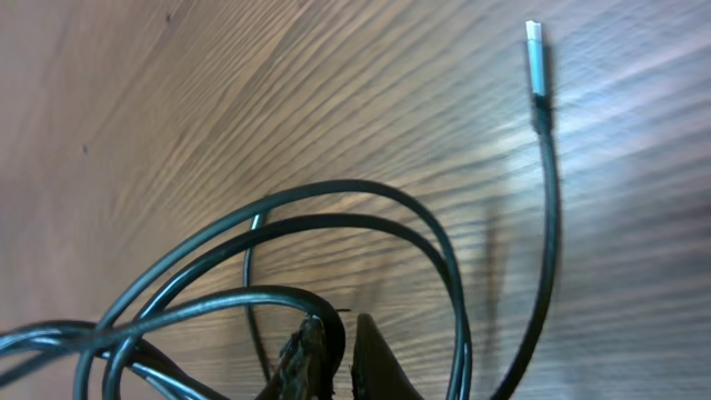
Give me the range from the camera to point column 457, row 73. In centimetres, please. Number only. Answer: 17.3
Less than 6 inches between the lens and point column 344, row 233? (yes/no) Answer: no
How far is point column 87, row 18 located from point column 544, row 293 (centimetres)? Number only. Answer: 52.9
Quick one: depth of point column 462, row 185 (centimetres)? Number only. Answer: 17.7
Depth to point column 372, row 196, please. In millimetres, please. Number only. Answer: 208
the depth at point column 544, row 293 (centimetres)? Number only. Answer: 15.9
